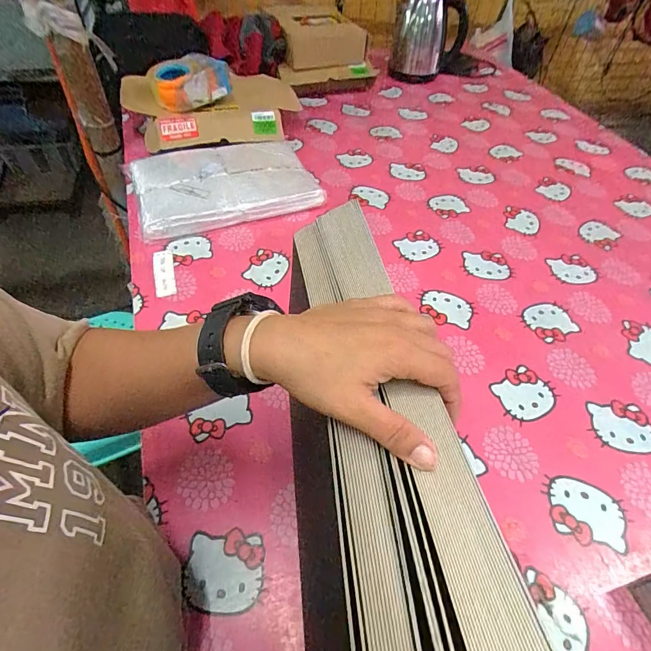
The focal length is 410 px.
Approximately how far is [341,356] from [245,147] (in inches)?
29.11

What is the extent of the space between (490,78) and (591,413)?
51.44 inches

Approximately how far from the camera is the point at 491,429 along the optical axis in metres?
0.514

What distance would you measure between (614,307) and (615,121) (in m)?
2.126

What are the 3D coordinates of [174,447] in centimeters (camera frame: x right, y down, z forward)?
(-18.0, 14.5, 48.3)

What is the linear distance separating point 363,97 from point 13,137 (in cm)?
150.2

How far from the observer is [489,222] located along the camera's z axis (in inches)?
31.16

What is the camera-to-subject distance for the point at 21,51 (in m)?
1.269

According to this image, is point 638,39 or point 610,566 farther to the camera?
point 638,39

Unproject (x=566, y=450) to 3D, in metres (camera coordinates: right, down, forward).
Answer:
(0.298, 0.155, 0.501)

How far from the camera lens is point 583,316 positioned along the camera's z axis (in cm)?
64.8

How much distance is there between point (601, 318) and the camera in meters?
0.646

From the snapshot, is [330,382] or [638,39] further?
[638,39]

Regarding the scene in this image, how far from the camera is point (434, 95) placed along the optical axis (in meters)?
1.189

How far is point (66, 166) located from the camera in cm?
172.3

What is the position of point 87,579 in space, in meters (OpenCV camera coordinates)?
(-0.121, 0.129, 0.206)

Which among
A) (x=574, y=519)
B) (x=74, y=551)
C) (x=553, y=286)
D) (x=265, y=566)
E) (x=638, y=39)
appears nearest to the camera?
(x=74, y=551)

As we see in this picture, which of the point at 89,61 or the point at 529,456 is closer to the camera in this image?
the point at 529,456

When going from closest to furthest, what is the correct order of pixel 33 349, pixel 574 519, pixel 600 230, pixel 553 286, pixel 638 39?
pixel 33 349
pixel 574 519
pixel 553 286
pixel 600 230
pixel 638 39

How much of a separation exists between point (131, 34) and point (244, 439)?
1.212 meters

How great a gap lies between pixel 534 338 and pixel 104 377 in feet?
1.902

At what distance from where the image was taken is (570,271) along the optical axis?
715 millimetres

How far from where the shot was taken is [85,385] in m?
0.283
